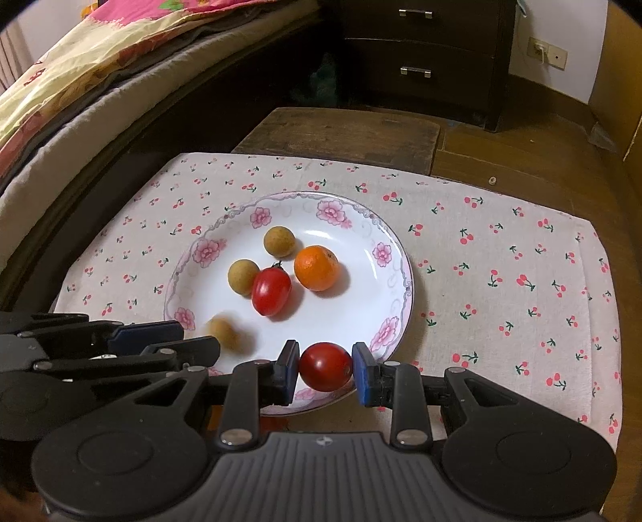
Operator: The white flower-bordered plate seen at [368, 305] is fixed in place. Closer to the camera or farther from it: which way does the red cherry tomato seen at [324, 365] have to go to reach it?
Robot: Farther.
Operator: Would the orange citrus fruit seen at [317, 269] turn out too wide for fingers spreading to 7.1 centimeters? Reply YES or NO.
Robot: NO.
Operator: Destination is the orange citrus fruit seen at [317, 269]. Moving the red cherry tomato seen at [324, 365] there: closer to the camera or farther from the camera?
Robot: Farther.
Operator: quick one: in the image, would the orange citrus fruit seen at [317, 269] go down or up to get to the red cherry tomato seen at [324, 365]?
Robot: Down.
